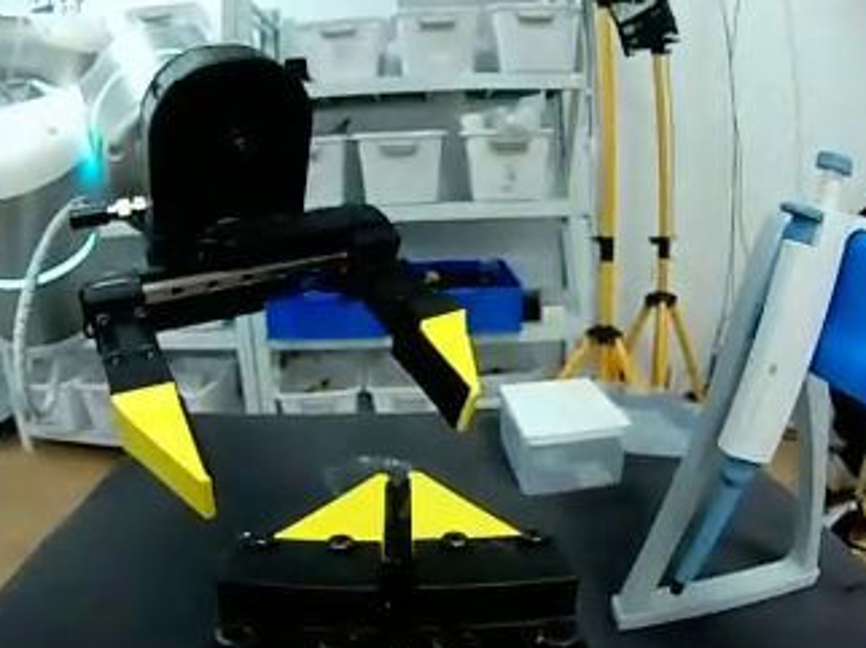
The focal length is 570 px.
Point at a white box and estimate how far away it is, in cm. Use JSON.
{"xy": [404, 159], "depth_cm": 179.6}
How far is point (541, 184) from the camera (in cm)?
179.4
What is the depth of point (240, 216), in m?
0.23
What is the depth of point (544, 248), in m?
2.34
